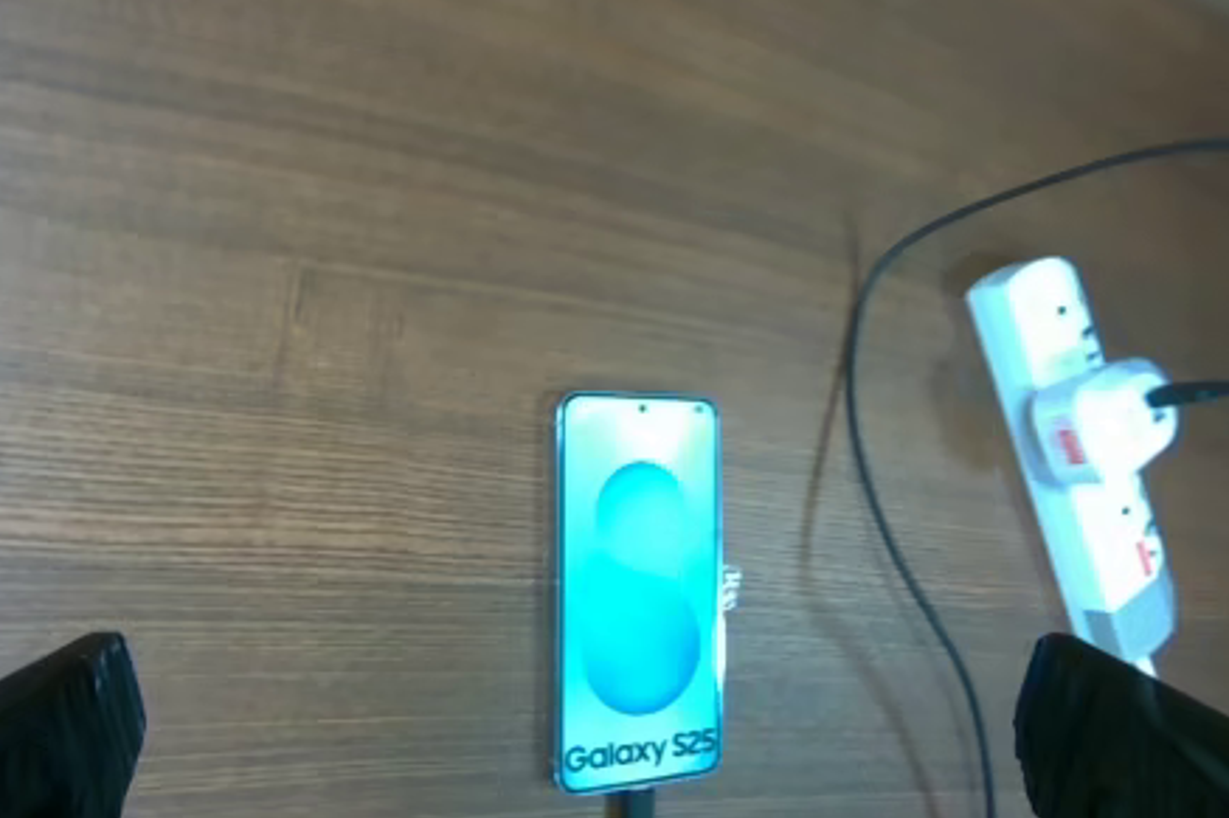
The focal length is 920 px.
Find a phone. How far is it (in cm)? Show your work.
Pixel: (639, 543)
Opposite edges: (638, 394), (638, 785)
Size in pixels = 785 - 394 = 391 px
Real size ~ 14.6 cm
Depth = focal length * real size / size in pixels = 920 * 14.6 / 391 = 34.4 cm
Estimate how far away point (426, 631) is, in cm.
31.8
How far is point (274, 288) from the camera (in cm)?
31.0
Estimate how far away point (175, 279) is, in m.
0.296
